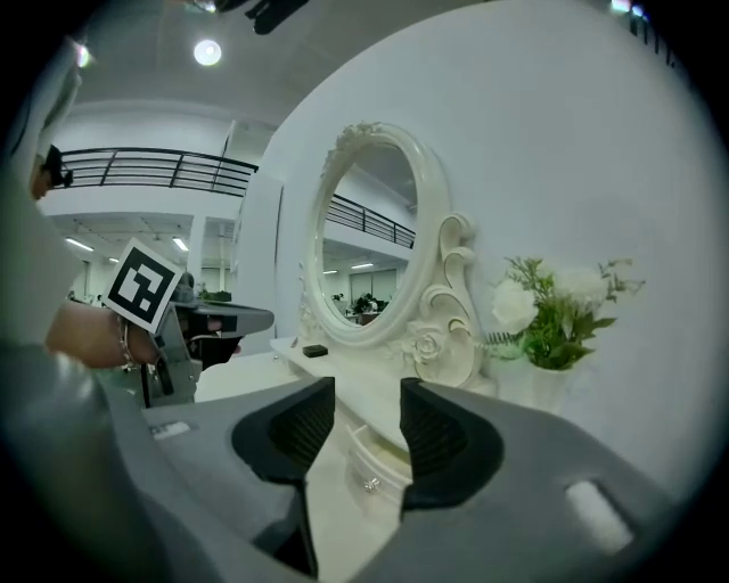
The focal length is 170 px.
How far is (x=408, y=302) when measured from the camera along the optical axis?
32.6cm

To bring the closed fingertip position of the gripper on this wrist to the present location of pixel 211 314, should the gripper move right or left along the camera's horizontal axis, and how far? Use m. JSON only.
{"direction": "left", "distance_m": 0.169}

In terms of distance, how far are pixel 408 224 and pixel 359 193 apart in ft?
0.829

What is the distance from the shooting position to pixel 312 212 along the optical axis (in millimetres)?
639

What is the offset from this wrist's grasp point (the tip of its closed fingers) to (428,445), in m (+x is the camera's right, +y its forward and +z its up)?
(0.039, -0.039, -0.026)

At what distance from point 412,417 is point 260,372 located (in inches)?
24.43

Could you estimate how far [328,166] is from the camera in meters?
0.548

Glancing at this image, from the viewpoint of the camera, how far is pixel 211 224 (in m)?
2.324

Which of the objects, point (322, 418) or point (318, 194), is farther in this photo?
point (318, 194)

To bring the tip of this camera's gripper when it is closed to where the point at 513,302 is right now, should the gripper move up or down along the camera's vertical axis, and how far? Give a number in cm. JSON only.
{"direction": "up", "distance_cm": 4.2}

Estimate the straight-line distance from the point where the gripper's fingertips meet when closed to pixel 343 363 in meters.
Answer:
0.374

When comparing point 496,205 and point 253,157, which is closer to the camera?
point 496,205

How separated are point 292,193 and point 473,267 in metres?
1.096

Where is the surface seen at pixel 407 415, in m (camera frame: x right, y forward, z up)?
(0.025, 0.090, -0.076)

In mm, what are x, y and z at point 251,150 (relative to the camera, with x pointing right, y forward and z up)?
(-2750, 2961, 3345)

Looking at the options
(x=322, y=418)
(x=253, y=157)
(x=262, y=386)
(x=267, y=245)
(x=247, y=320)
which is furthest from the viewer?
(x=253, y=157)

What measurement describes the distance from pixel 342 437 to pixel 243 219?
4.054 ft

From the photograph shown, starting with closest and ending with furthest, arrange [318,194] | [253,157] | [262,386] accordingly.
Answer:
[262,386]
[318,194]
[253,157]

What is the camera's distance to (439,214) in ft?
0.928

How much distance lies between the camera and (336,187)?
0.608 m

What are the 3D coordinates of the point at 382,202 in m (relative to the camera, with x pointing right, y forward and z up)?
(0.044, 0.449, 0.249)

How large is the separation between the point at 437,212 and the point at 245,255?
110.6 cm

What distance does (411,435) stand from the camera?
8.3 centimetres

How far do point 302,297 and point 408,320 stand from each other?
477 millimetres

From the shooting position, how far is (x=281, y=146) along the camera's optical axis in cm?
135.7

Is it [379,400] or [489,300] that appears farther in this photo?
[379,400]

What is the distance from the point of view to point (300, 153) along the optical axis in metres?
0.928
